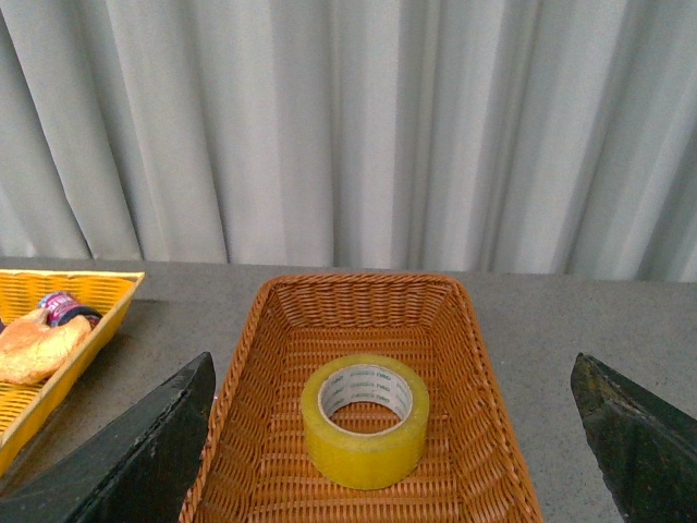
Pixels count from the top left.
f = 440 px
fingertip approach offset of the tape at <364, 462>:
13.9 centimetres.
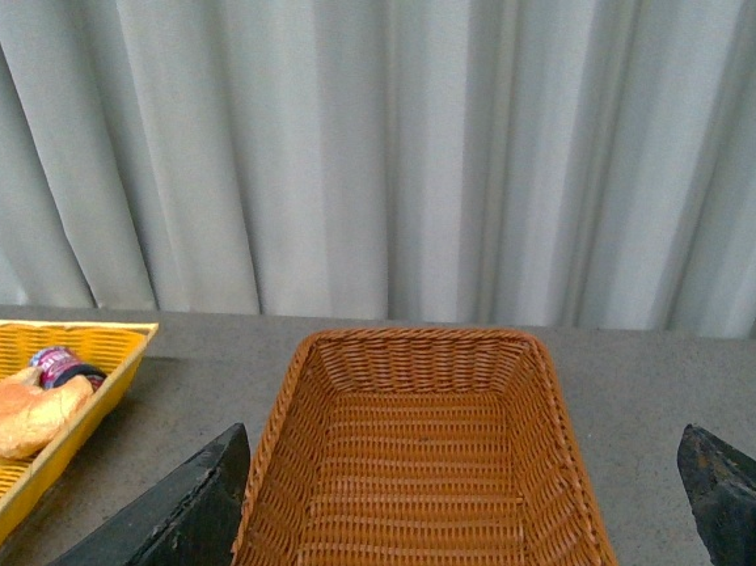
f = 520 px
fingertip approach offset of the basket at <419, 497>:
21.7 centimetres.
